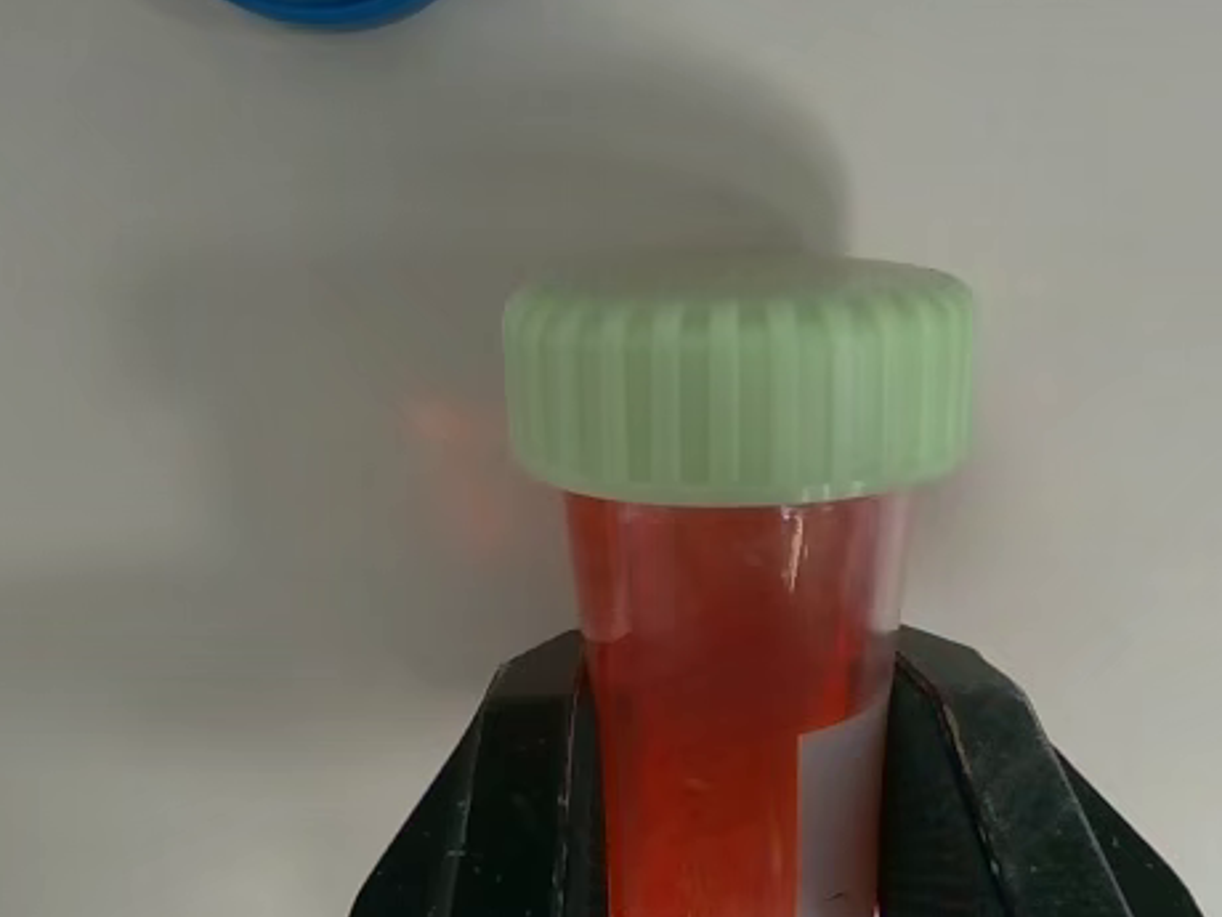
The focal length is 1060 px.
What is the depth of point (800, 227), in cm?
9.3
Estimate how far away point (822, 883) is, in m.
0.084
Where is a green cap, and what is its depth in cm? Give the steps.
Location: (689, 381)
Opposite edges: (506, 381), (970, 381)
Span in the image = 970 − 506 = 464 px
Real span ≈ 3.3 cm
Distance = focal length × real span ÷ span in the image = 1060 × 3.3 ÷ 464 = 7.5 cm
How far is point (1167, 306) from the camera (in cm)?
9.4
